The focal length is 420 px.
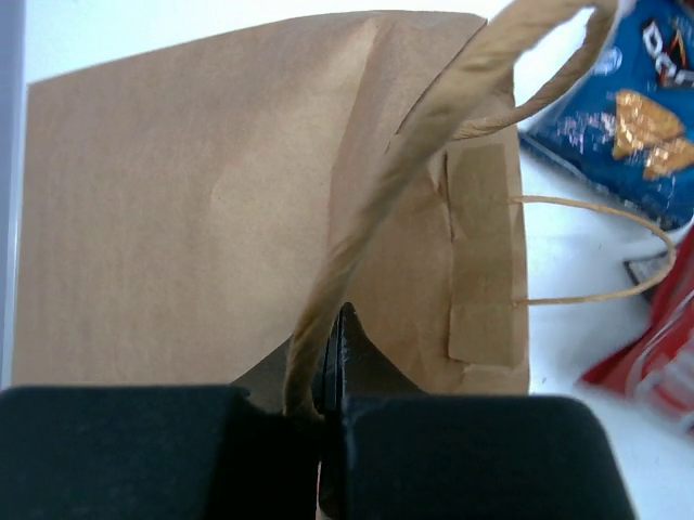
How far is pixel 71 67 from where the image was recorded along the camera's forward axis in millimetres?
396

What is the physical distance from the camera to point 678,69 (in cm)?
36.3

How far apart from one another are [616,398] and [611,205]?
176 mm

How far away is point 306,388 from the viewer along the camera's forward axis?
0.269ft

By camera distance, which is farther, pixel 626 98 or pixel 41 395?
pixel 626 98

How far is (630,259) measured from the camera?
0.384m

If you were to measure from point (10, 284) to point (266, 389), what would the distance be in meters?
0.427

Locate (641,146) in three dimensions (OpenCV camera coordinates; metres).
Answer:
(0.235, -0.096, 0.342)

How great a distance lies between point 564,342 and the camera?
1.248 ft

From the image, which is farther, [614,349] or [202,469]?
[614,349]

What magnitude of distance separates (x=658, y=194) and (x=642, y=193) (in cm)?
1.2

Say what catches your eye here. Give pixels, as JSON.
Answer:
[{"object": "brown kraft paper bag", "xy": [163, 216]}]

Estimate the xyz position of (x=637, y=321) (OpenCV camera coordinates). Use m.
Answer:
(0.259, 0.053, 0.382)

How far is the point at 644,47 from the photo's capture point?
36.4 centimetres

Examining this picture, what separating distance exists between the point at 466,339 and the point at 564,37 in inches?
13.91

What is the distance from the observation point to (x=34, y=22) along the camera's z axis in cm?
39.8

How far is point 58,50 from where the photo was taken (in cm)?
39.6

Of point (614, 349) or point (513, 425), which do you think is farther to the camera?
point (614, 349)
